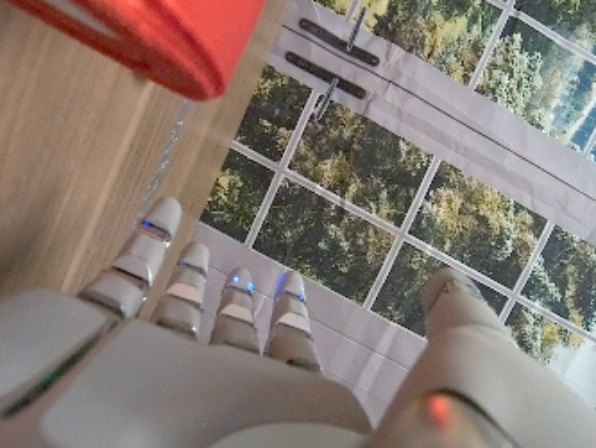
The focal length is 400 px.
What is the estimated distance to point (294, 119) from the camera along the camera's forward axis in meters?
0.590

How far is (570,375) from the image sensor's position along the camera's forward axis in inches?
24.07

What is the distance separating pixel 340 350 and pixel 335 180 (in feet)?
0.781

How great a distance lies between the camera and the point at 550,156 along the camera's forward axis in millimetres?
597

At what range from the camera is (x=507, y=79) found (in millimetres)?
591

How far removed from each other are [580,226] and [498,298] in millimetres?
158

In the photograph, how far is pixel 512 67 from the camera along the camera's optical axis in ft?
1.938

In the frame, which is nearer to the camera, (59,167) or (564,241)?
(59,167)

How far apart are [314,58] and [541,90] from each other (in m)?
0.335

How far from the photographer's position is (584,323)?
607mm

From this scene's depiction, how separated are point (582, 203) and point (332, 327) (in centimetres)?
41.5

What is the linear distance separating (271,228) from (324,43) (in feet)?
0.843

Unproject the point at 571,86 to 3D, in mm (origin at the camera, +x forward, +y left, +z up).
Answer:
(594, -402, 184)

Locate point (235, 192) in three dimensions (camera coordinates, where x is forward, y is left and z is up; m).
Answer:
(0.592, 0.092, 0.041)

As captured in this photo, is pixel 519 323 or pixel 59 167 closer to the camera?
pixel 59 167

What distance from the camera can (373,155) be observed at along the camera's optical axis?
590mm

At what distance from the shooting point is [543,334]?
607 mm

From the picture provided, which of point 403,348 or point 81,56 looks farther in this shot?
point 403,348

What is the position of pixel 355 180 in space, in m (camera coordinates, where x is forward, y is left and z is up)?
(0.590, -0.085, 0.058)

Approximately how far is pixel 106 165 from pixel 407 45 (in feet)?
1.594

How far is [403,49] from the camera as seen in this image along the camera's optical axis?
1.924 feet
